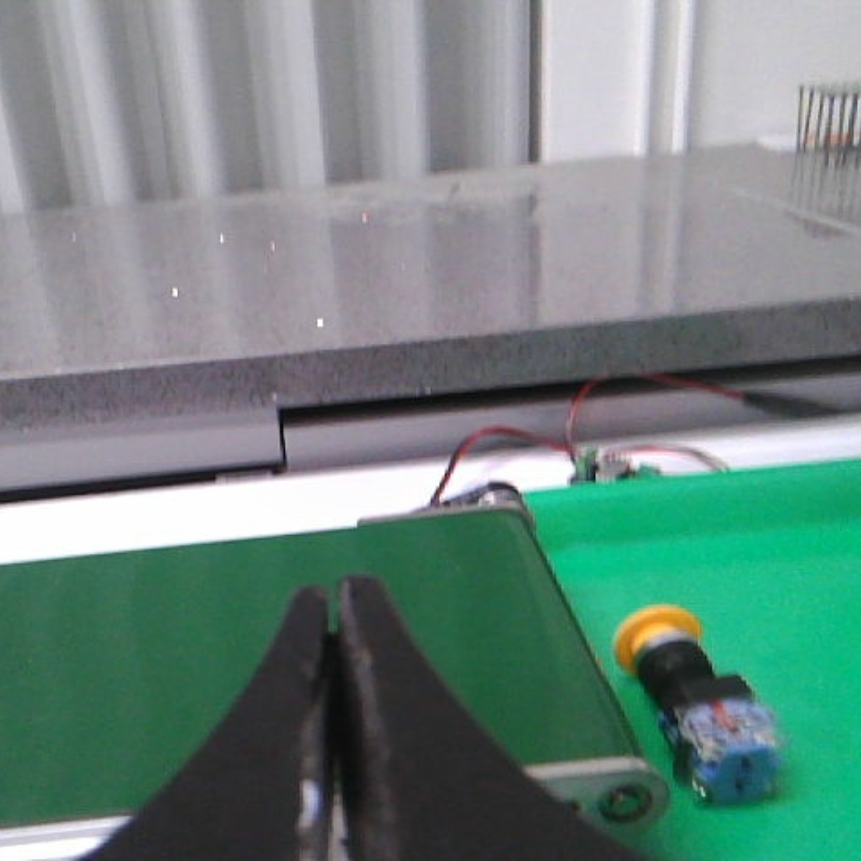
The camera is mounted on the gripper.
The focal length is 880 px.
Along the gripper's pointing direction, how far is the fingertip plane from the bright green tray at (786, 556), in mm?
Approximately 291 millimetres
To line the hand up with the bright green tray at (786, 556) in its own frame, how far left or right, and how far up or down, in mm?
Right 229 millimetres / down 155 millimetres
